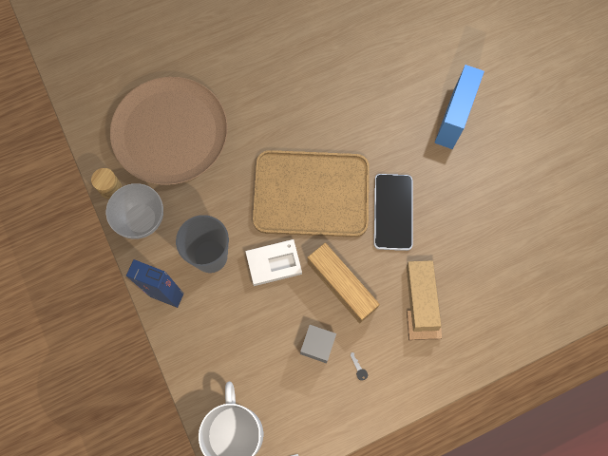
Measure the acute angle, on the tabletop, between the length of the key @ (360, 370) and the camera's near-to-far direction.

26°

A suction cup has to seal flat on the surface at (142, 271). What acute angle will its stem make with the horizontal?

90°

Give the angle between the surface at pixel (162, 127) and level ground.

0°

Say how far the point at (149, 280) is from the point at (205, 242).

21 cm

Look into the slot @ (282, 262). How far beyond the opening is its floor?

1 cm

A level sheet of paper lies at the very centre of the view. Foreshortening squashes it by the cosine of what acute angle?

16°

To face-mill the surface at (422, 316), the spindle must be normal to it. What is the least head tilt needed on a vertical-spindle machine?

9°

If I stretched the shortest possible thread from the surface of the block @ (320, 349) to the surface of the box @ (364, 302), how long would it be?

5 cm

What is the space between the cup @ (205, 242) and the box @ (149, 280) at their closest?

4 cm

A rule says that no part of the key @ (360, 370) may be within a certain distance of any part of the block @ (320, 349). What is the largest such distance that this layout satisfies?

3 cm

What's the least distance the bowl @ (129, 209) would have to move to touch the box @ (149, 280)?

7 cm

